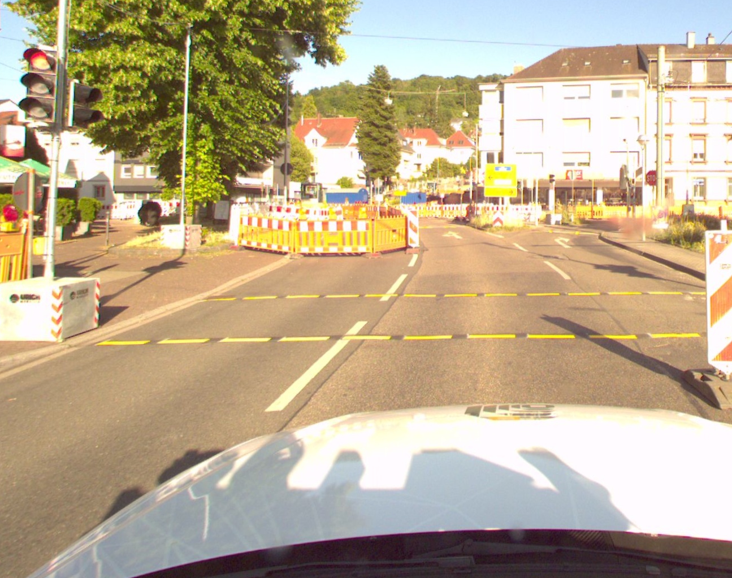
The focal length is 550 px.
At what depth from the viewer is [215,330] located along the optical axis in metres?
7.50

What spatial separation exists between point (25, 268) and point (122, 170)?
62975mm

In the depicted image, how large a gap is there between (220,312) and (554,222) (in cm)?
2590

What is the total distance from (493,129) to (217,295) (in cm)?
4251

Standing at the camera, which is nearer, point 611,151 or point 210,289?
point 210,289

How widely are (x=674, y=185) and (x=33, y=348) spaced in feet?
151

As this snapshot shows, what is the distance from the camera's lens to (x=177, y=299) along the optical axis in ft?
32.8

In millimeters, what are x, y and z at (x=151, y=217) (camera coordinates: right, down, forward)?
(-10767, -3908, 32269)

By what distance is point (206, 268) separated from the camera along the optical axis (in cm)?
1368

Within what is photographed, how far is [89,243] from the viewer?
2084cm

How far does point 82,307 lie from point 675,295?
316 inches

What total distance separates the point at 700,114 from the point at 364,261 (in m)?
40.4

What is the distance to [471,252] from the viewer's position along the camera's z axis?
52.2ft

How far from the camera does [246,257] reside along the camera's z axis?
52.4 ft

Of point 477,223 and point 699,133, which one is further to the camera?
point 699,133

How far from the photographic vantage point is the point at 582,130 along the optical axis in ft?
144

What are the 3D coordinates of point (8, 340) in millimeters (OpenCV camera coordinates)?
(-3755, 462, 7367)

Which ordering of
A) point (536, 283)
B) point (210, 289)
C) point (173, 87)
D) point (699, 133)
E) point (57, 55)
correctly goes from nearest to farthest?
point (57, 55)
point (536, 283)
point (210, 289)
point (173, 87)
point (699, 133)

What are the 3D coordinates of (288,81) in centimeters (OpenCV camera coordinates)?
(-353, -965, 2640)

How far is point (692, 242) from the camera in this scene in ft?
49.0

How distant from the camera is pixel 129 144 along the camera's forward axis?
19633mm

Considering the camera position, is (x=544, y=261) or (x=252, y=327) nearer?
(x=252, y=327)

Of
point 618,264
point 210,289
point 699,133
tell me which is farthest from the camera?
point 699,133
